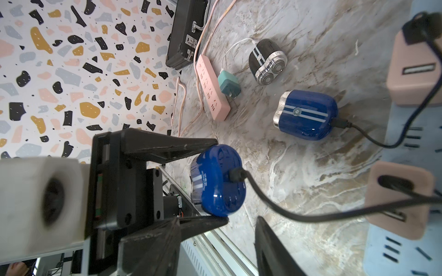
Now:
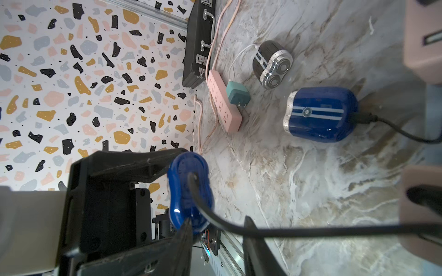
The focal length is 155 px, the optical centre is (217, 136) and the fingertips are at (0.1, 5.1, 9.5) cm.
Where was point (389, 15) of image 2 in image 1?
[371, 42]
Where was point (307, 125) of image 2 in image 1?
[296, 123]
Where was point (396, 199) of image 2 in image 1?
[354, 188]
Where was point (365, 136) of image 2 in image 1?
[339, 138]
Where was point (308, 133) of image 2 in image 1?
[294, 130]
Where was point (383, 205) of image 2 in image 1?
[344, 192]
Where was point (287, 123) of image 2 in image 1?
[278, 119]
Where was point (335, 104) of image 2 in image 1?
[321, 108]
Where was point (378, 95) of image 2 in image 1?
[353, 106]
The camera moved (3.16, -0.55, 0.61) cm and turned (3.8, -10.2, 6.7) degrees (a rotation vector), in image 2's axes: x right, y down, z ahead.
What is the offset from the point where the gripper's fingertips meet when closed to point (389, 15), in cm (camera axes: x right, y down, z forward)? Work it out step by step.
Same point in image 1: (371, 42)
Lens distortion: small, but non-square pixels can throw off triangulation
Estimated depth ≈ 13.8 cm
Right of the camera ≈ 15.4 cm
Down from the camera ≈ -10.2 cm
From the fingertips = (right, down, depth) - fingertips = (15.4, -10.2, 13.8) - (0.1, 5.1, 9.5) = (15.3, -15.3, 4.3) cm
Would the fingertips close on that exact spot? no
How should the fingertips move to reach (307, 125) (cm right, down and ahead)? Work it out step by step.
Same point in image 1: (296, 123)
Lens distortion: small
Without the rotation = (296, 123) rotated by (-3.8, 10.2, -6.7) degrees = (332, 121)
Shift in x = 332 - 307 = 25 px
Pixels from centre = 332 - 217 = 115 px
Depth = (focal length * move right - pixels from centre * move ahead) / shift = (155 * 3.16 - 115 * 0.61) / 25 = (489.8 - 70.15) / 25 = 419.65 / 25 = 16.8 cm
Right of the camera = (x - centre x) * depth / focal length = (307 - 217) * 16.8 / 155 = 9.8 cm
Down from the camera = (y - centre y) * depth / focal length = (125 - 136) * 16.8 / 155 = -1.2 cm
From the fingertips = (right, down, depth) - fingertips = (9.8, -1.2, 16.8) - (0.1, 5.1, 9.5) = (9.7, -6.3, 7.3) cm
Would the fingertips close on that exact spot? no
